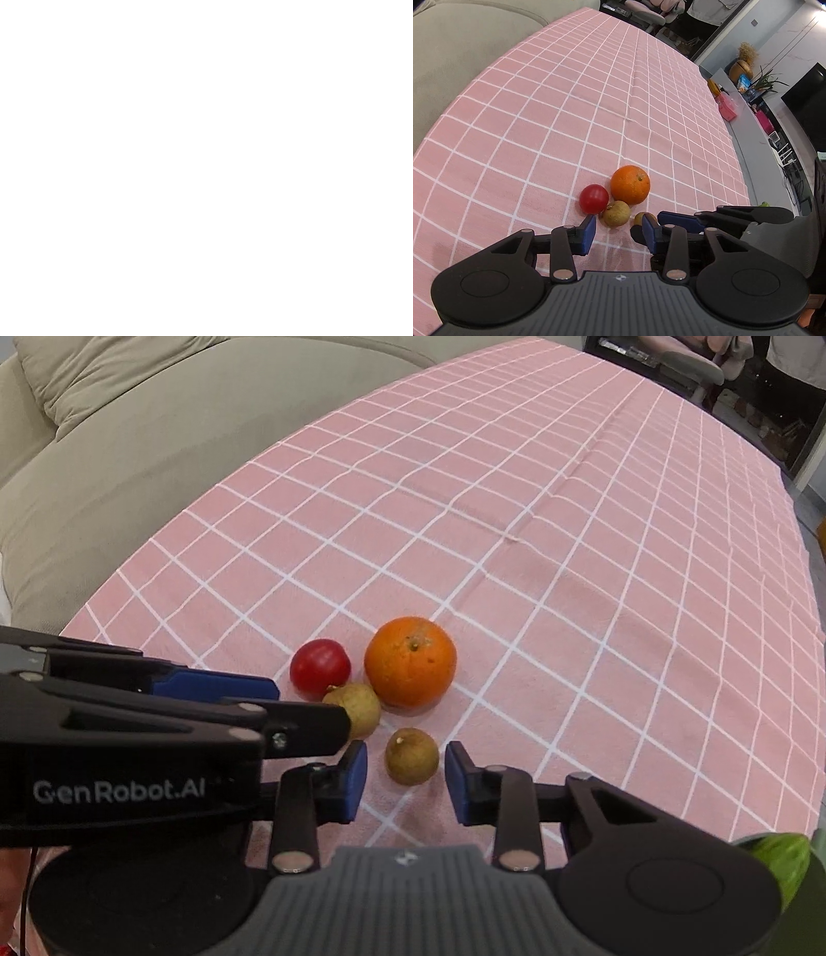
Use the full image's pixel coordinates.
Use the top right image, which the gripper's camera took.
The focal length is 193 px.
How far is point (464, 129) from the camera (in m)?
0.162
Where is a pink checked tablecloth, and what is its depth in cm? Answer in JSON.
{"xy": [568, 116], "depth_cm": 24.4}
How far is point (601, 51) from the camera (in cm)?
39.2
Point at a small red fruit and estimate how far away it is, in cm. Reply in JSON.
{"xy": [593, 199], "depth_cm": 18.0}
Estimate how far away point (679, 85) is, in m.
0.511
